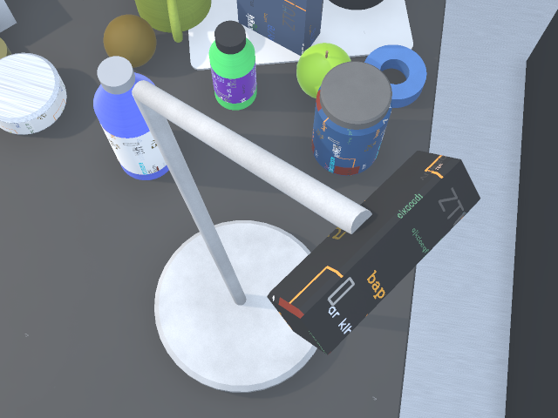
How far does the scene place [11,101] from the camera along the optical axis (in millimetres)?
734

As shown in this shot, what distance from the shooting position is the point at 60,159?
0.749 metres

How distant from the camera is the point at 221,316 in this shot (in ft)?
2.204

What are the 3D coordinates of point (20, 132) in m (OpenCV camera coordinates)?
(-0.275, -0.081, 0.751)

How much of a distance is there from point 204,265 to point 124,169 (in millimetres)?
140

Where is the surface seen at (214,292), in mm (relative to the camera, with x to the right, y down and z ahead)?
(-62, 80, 680)

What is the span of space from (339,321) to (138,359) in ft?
1.483

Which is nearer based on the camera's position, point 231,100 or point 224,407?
point 224,407

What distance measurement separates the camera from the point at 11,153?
75.1cm

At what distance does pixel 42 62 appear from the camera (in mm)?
751

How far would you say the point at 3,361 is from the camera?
67.3cm

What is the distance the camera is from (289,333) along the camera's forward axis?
66.6 centimetres

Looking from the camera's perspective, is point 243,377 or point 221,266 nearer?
point 221,266

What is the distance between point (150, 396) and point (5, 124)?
1.052 feet

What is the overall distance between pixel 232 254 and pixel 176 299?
6.9cm

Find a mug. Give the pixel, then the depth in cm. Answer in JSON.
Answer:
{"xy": [164, 8], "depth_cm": 76.2}

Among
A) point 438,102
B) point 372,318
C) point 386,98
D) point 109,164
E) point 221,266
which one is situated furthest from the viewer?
point 438,102

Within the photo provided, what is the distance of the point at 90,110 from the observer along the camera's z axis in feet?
2.528
